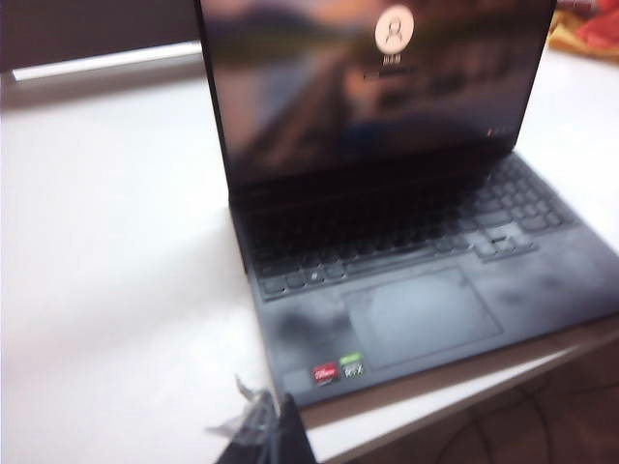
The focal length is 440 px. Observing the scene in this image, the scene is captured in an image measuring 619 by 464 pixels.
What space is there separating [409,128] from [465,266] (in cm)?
16.7

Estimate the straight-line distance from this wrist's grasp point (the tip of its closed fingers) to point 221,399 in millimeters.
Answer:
278

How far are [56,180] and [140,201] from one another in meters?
0.12

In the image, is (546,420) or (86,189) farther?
(546,420)

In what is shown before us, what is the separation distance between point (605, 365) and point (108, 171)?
128.4cm

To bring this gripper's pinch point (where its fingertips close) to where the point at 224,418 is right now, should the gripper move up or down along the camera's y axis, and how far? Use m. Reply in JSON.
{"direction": "down", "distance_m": 0.104}

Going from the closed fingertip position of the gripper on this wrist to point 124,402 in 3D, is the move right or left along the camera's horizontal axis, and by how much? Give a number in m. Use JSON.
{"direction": "left", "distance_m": 0.143}

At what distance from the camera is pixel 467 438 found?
1050 mm

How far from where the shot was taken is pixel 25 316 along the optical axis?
40.3 cm

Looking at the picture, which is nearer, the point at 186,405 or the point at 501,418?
the point at 186,405

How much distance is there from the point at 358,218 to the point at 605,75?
0.59 metres

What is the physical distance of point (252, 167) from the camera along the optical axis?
45.9 cm

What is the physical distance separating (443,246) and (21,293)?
41.1cm

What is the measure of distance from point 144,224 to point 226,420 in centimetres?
24.7

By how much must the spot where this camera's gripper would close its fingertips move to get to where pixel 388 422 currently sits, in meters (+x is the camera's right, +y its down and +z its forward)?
(0.063, 0.108, 0.243)

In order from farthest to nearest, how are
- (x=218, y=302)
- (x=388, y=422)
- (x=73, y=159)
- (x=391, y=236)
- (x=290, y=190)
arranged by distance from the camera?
(x=73, y=159)
(x=290, y=190)
(x=391, y=236)
(x=218, y=302)
(x=388, y=422)

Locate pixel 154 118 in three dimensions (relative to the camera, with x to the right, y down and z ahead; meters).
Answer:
(-0.238, -0.167, 0.642)

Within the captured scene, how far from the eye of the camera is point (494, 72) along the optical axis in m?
0.48

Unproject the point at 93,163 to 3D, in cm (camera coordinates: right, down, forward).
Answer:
(-28.7, -8.9, 56.5)

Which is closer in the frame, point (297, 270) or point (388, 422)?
point (388, 422)

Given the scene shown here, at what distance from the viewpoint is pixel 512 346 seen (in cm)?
38.4

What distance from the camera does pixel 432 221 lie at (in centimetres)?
46.6

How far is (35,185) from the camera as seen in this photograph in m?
0.53

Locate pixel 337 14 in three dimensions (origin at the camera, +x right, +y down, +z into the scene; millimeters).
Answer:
(17, -194, 391)

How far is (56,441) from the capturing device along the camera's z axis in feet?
1.07

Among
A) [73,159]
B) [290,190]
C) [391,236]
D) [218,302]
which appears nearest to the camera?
[218,302]

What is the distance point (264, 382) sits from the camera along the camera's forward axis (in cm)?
35.8
